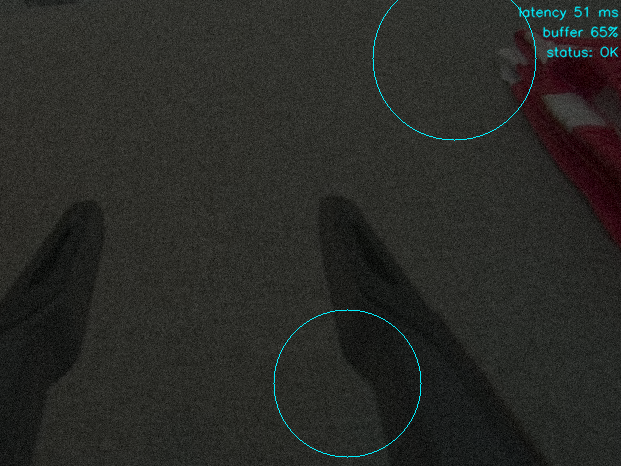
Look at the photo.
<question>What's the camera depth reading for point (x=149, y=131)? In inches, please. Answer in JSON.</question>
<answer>{"answer_in": 8.8}</answer>
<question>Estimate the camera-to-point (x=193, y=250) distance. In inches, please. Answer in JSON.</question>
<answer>{"answer_in": 7.2}</answer>
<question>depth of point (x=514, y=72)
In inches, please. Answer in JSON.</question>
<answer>{"answer_in": 10.3}</answer>
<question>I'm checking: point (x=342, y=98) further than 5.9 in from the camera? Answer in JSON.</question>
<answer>{"answer": true}</answer>
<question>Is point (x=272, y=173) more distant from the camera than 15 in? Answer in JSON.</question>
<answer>{"answer": false}</answer>
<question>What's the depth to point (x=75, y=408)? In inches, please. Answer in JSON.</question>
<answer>{"answer_in": 5.7}</answer>
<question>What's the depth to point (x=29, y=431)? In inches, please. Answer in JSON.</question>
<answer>{"answer_in": 2.7}</answer>
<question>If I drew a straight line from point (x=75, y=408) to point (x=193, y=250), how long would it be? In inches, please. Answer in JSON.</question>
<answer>{"answer_in": 2.4}</answer>
